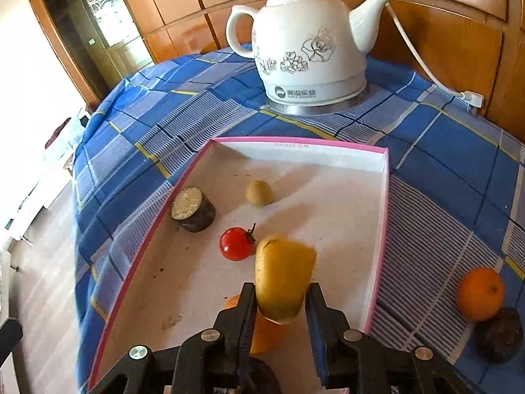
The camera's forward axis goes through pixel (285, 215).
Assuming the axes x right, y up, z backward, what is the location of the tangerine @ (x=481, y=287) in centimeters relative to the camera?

(13.6, -4.1, -11.6)

